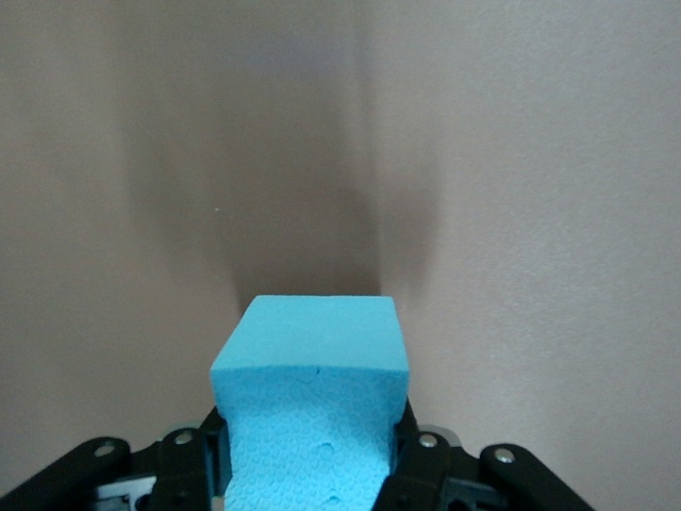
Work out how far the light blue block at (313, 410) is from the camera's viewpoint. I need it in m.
0.125
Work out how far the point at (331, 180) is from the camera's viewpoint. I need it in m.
0.185
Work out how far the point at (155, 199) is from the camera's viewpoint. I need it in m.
0.204
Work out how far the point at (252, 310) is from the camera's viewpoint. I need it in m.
0.162
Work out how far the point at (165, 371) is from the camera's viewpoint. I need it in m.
0.232
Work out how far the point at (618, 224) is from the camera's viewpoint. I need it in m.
0.167
